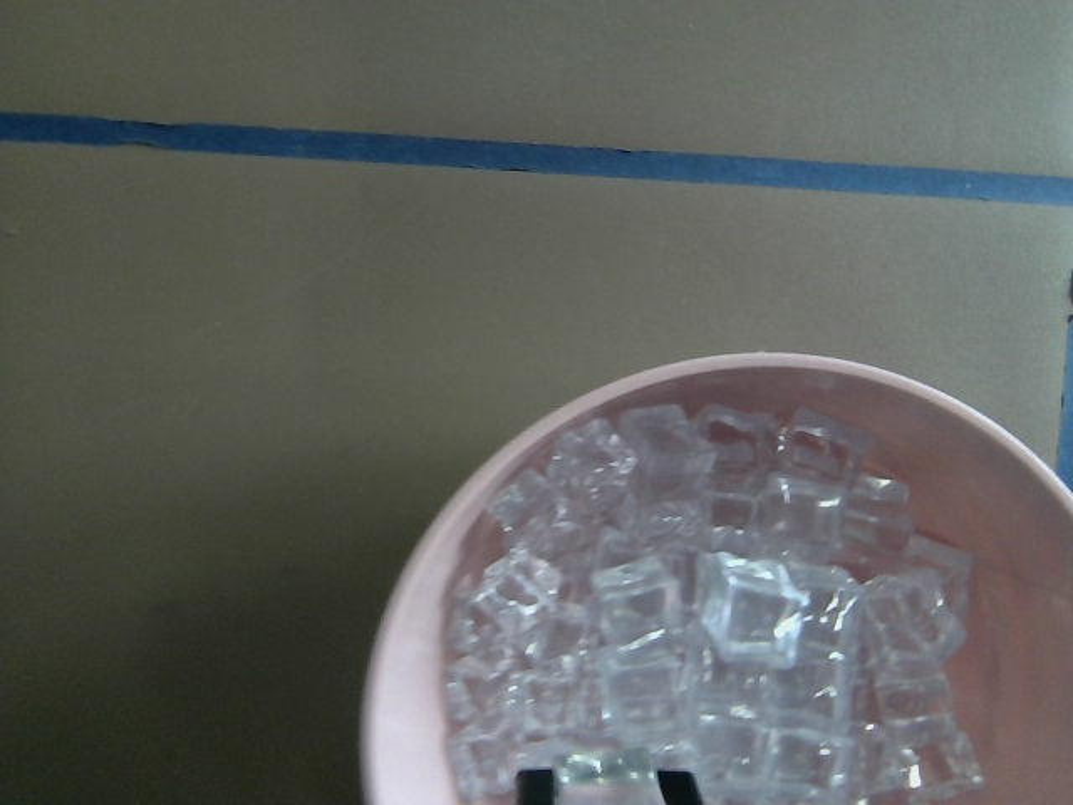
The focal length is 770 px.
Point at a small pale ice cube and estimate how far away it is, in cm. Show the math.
Position in the image: (740, 594)
Opposite edges: (744, 661), (756, 560)
Apparent span = √((756 - 744)² + (661 - 560)²) = 102 px
Real span ≈ 3.2 cm
Distance = focal length × real span / apparent span = 770 × 3.2 / 102 = 24.2 cm
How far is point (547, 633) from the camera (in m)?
0.240
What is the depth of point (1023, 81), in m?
0.281
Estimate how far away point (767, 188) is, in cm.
28.3
